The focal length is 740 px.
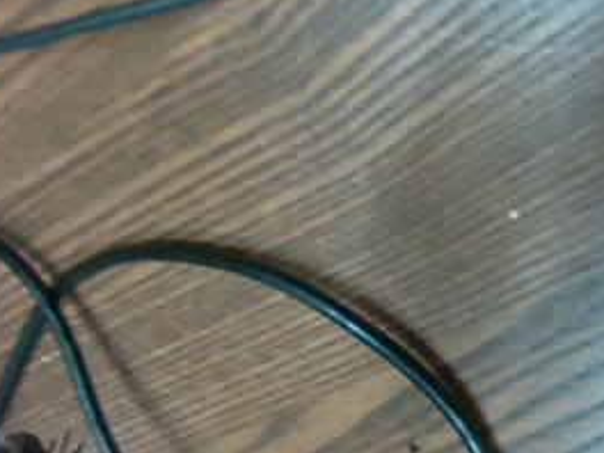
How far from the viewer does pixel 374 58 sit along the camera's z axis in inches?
6.43

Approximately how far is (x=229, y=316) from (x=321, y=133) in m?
0.061

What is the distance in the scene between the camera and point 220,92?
0.185 meters

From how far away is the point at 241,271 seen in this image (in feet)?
0.654

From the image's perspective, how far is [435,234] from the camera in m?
0.171

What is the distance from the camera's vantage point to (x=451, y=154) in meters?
0.163

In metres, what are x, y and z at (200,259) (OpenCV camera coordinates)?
(-0.026, 0.009, 0.205)

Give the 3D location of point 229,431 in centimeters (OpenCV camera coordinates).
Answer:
(-2.0, 5.9, 22.4)

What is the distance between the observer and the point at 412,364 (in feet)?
0.608

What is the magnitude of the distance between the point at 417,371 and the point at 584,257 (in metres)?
0.053

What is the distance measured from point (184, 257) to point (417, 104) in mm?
80

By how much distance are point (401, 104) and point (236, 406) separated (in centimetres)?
10.4

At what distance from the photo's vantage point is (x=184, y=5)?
181 millimetres

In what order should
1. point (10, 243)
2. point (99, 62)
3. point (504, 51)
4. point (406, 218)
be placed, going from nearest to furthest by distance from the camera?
point (504, 51) < point (406, 218) < point (99, 62) < point (10, 243)

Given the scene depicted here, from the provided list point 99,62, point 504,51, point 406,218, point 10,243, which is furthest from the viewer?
point 10,243

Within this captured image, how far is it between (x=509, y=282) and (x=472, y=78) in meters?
0.048

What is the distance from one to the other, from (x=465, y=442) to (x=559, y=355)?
0.036 metres

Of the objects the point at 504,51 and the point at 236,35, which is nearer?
the point at 504,51

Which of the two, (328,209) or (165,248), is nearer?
(328,209)

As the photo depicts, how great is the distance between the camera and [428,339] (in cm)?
18.2

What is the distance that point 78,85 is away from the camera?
0.204m

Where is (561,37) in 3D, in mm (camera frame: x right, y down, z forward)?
(52, -38, 143)
